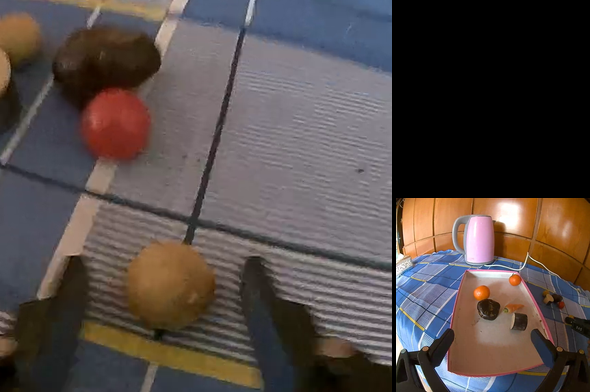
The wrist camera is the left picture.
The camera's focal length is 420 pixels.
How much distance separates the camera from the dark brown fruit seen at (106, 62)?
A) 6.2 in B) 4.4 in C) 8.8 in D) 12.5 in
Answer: A)
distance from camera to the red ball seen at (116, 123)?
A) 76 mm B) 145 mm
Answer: B)
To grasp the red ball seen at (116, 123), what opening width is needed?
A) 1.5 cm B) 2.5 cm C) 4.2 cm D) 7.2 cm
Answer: B)
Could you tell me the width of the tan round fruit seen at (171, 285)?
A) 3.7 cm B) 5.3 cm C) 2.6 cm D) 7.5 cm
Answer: C)
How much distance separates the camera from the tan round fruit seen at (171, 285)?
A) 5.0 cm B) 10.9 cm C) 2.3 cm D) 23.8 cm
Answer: B)
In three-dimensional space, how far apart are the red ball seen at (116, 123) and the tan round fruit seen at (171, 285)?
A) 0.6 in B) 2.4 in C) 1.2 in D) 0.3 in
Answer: B)
